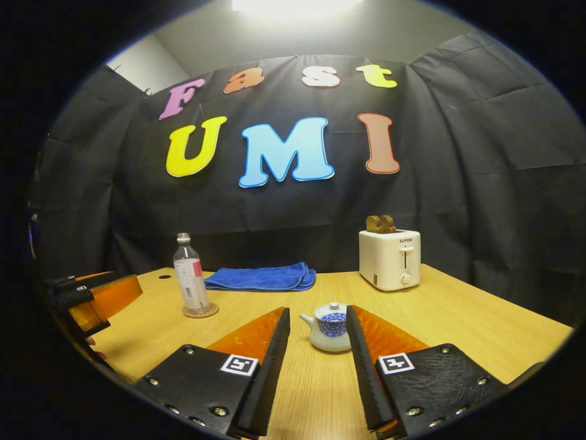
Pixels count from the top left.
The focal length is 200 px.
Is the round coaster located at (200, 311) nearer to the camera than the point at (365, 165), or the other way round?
The round coaster located at (200, 311) sits closer.
